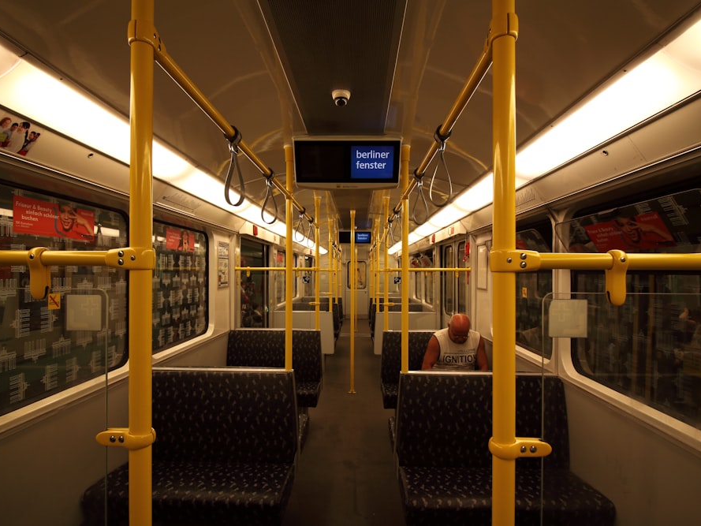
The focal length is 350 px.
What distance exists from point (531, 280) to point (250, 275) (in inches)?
174

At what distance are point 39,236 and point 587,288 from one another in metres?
3.80

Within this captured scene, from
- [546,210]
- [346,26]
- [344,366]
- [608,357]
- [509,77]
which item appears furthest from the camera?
[344,366]

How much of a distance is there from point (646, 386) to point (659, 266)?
1.43 metres

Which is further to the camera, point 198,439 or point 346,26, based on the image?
point 198,439

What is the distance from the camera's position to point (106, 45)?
59.1 inches

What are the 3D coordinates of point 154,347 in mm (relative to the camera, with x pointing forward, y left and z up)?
(3454, 1941, -834)

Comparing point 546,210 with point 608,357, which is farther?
point 546,210

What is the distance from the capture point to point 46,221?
83.7 inches

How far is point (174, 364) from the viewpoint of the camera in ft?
11.4

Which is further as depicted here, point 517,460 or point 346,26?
point 517,460

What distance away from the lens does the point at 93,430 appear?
2.18 metres

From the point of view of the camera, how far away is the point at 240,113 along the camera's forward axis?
7.85 ft

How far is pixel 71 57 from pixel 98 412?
204 cm

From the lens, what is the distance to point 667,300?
1721 mm

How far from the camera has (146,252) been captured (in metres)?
0.92

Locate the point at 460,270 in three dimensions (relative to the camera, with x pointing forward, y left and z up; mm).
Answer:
(4232, -1318, -86)

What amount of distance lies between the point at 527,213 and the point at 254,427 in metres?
2.74

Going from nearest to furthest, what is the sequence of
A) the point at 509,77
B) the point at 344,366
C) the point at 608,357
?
the point at 509,77
the point at 608,357
the point at 344,366

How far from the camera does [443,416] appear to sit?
2.34 metres

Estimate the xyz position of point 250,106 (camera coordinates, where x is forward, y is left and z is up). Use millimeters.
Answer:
(2328, 665, 1040)

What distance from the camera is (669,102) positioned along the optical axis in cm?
143

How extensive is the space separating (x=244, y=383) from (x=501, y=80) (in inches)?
88.9
